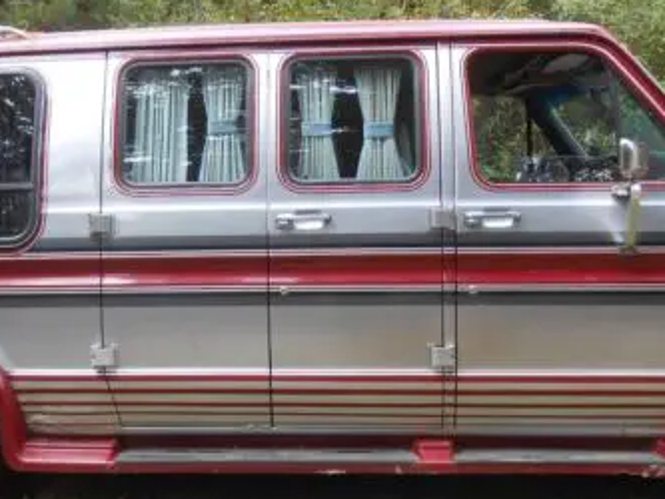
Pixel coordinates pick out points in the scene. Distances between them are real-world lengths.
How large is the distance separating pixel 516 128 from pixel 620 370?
113cm

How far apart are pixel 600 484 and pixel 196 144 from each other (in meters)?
2.56

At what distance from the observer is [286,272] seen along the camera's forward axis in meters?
4.43

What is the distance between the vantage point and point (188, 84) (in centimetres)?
460

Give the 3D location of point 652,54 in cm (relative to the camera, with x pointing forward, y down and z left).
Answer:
(970, -175, -286)

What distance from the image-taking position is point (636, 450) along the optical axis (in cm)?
459

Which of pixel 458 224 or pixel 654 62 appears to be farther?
pixel 654 62

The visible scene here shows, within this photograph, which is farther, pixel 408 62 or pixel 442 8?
pixel 442 8

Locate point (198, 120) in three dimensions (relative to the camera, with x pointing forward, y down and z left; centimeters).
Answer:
(458, -58, 60)

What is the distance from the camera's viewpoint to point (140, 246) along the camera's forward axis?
4443 mm

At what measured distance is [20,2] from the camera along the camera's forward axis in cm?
1078

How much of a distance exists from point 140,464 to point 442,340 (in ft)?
4.72

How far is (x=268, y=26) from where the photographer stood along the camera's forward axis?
4681 mm

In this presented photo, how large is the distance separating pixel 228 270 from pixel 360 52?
3.65 ft

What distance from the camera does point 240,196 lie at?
4474 millimetres

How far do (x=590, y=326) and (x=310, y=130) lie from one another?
4.74ft

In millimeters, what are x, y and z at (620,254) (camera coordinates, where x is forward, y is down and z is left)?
(4429, 22, -1182)

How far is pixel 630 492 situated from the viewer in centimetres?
506

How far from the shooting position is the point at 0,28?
4.81 meters

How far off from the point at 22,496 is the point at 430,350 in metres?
2.17
